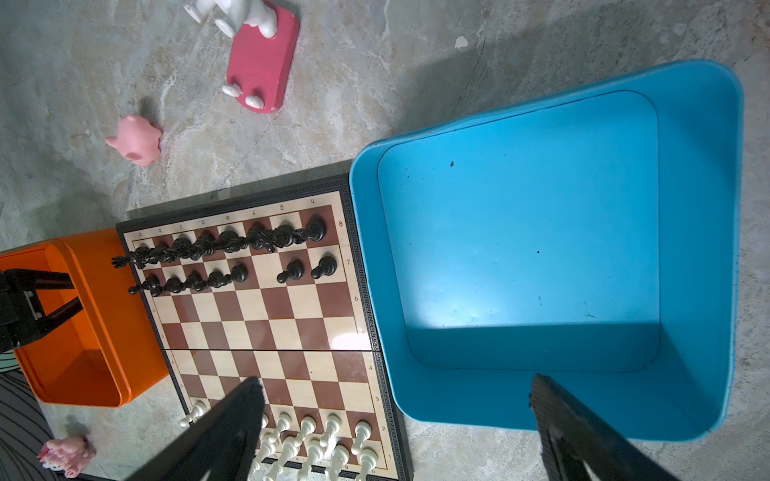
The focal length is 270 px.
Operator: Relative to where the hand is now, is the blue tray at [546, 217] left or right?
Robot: Right
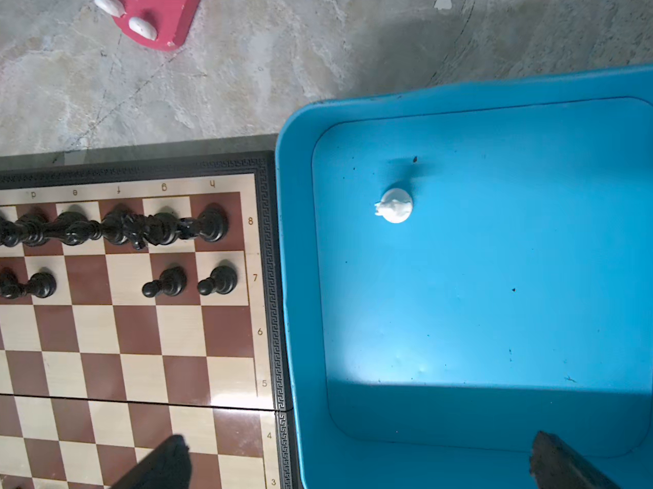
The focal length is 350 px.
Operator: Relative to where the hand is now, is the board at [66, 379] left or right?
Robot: Left
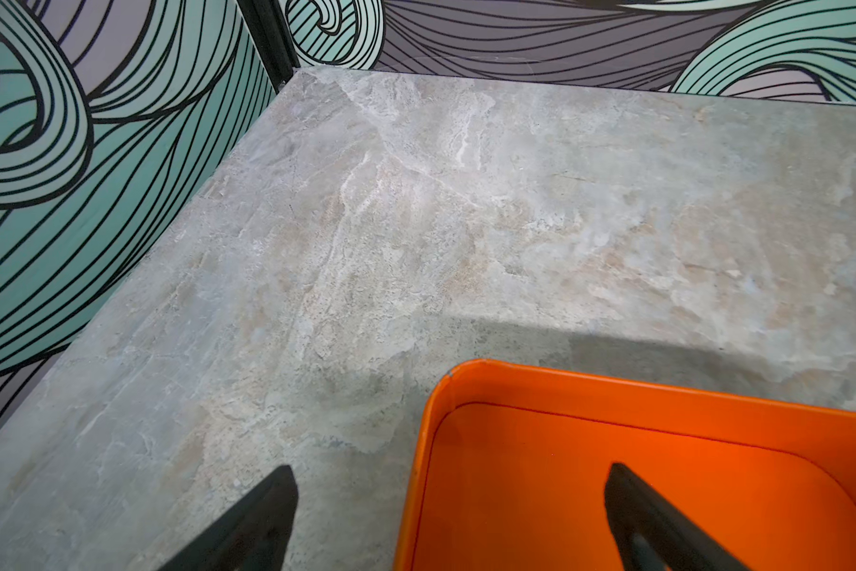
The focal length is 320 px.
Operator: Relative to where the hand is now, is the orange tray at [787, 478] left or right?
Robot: Right
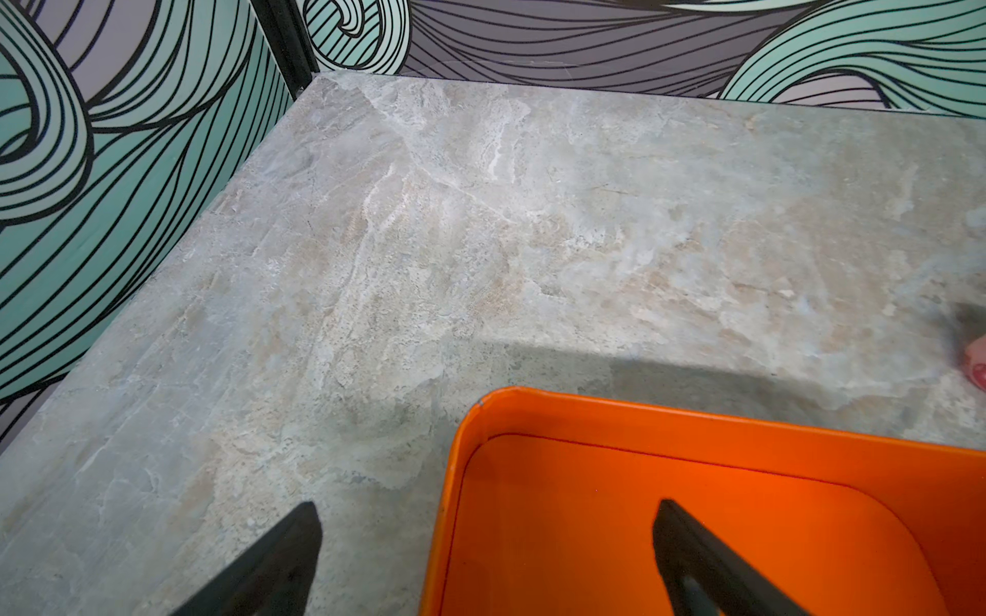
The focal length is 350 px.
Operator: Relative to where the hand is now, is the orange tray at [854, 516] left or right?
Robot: Right
